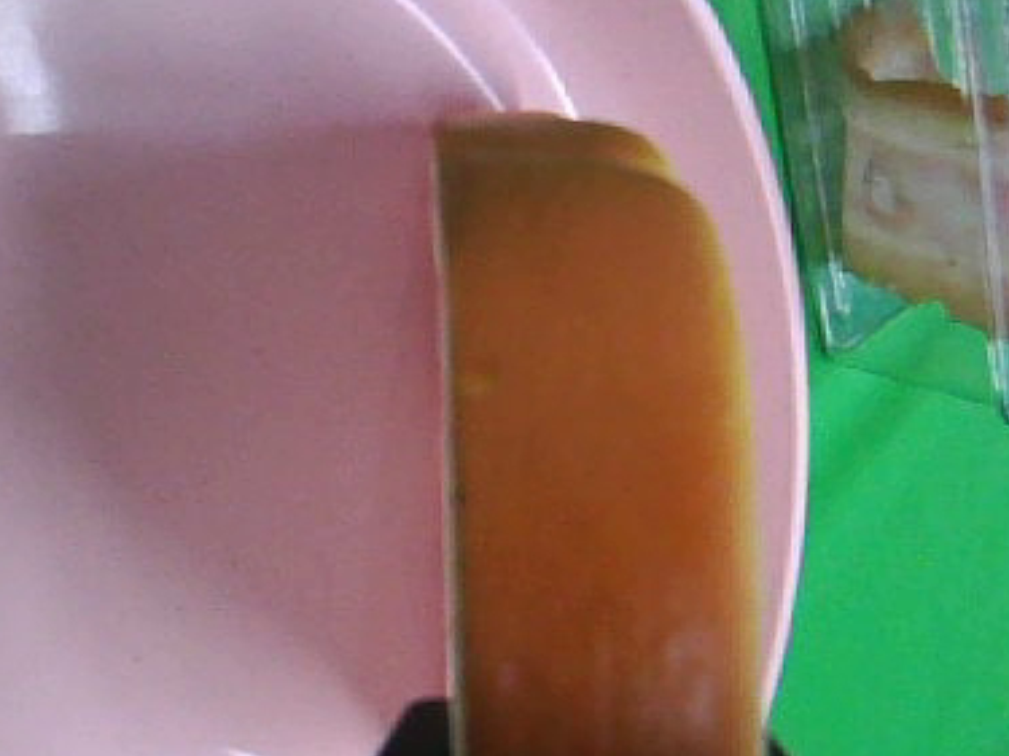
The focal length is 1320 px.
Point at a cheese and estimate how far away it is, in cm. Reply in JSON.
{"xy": [606, 558], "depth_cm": 7.4}
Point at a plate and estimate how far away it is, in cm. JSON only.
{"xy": [79, 415], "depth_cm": 16.4}
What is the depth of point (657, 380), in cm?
7.5
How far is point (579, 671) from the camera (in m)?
0.073
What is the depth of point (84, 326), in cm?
16.3
